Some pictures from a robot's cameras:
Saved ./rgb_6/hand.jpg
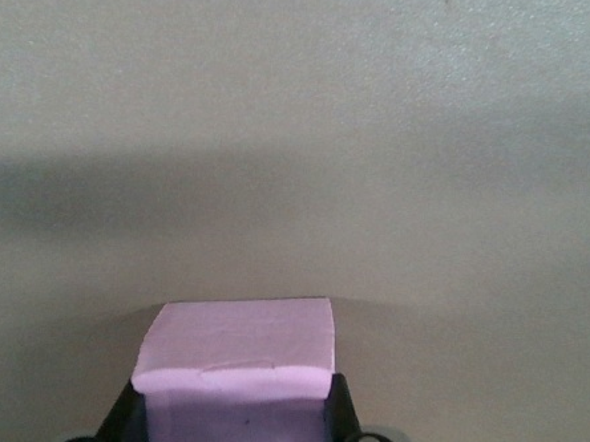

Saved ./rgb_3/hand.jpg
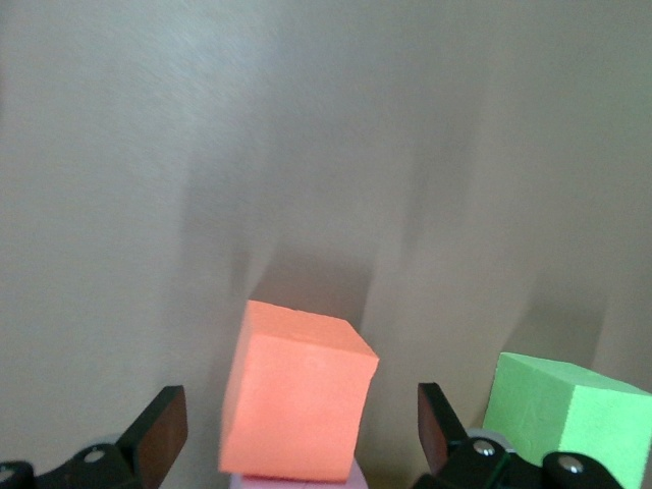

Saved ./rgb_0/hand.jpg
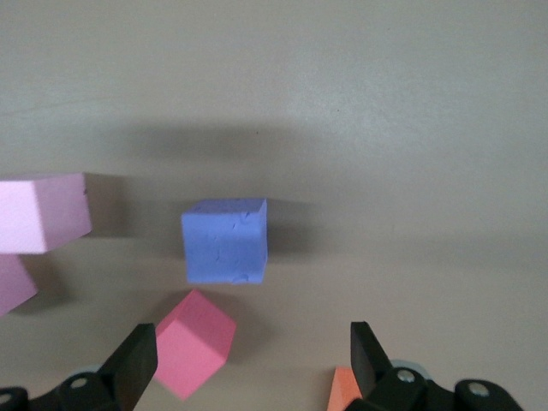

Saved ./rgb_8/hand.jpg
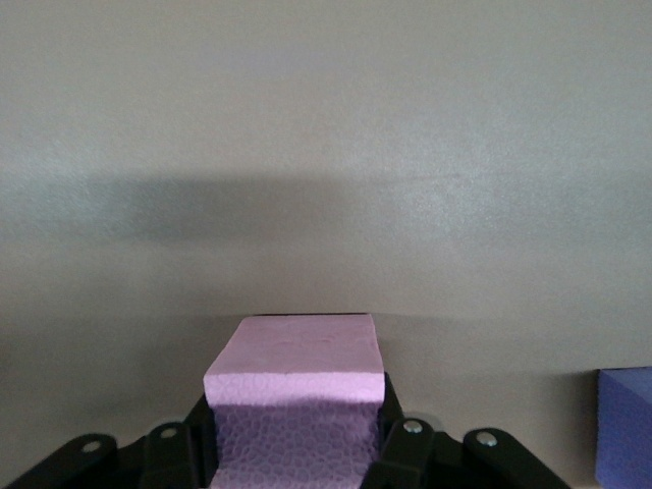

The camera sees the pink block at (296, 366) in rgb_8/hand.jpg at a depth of 0.129 m.
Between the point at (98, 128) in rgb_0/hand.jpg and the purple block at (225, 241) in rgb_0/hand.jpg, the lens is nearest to the purple block at (225, 241) in rgb_0/hand.jpg.
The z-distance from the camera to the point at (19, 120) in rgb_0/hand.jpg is 0.307 m.
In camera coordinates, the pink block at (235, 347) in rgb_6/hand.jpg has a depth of 0.149 m.
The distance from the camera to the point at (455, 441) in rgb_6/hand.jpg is 0.212 m.
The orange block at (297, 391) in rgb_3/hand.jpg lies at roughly 0.170 m from the camera.
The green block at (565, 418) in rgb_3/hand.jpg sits 0.205 m from the camera.
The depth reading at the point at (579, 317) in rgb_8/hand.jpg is 0.188 m.
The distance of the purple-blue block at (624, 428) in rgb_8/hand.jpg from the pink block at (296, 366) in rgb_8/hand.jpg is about 0.154 m.
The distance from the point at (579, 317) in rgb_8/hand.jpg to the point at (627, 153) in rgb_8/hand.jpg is 0.080 m.
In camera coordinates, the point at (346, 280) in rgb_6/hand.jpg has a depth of 0.195 m.
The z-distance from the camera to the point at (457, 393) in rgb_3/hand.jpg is 0.258 m.
